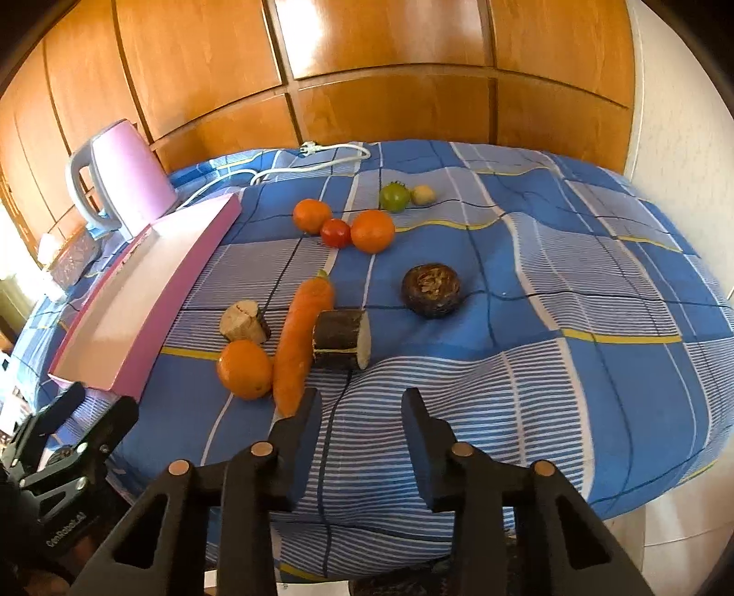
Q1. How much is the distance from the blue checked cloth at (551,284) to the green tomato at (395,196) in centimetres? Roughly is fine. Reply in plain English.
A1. Roughly 18 centimeters.

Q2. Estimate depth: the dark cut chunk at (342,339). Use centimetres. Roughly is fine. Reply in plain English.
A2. Depth: 15 centimeters.

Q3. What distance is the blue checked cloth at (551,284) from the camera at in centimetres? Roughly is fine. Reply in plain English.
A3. Roughly 19 centimeters.

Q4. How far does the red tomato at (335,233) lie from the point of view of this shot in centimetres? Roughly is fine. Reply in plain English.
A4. About 25 centimeters.

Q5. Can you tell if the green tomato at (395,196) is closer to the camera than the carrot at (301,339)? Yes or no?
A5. No

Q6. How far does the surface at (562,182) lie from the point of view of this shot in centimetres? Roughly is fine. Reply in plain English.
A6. I'd say 31 centimeters.

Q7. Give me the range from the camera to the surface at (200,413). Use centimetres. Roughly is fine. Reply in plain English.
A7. 16 centimeters or so.

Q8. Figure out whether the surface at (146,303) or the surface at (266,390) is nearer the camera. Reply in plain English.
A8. The surface at (266,390) is the nearer one.

